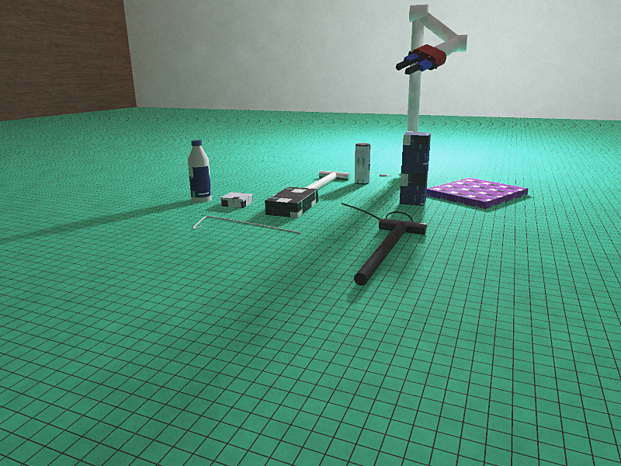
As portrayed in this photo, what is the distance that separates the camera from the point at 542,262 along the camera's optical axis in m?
0.942

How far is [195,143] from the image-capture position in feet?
4.413

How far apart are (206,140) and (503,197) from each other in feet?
5.641

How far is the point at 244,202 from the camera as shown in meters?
1.328

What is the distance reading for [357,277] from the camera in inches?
33.28

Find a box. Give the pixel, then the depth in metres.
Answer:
(237,199), 1.325 metres

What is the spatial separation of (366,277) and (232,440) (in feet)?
1.351

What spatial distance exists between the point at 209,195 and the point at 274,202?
258mm

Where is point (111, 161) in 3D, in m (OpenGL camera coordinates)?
(-0.863, 0.311, -2.034)

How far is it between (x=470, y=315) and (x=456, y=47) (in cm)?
106.2

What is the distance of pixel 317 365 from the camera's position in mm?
622

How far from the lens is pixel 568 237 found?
3.549ft

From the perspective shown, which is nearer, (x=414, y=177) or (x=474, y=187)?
(x=414, y=177)

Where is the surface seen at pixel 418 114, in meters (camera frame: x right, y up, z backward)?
(0.380, 0.418, -1.658)

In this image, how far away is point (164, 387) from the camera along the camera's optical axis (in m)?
0.581

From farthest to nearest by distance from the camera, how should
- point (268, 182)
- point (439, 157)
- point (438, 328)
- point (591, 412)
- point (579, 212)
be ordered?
point (439, 157) → point (268, 182) → point (579, 212) → point (438, 328) → point (591, 412)

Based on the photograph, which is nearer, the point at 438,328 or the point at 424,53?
the point at 438,328

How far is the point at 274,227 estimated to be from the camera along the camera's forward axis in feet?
3.789
